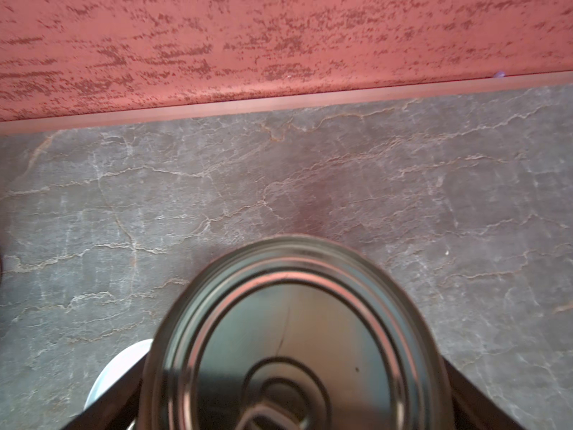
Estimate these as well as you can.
the surface at (552, 84) camera depth	228 millimetres
the surface at (512, 14) camera depth	198 millimetres
the surface at (222, 384) camera depth	72 millimetres
the surface at (61, 51) camera depth	216 millimetres
the surface at (406, 402) camera depth	65 millimetres
the surface at (120, 123) camera depth	269 millimetres
depth to the surface at (38, 350)	203 millimetres
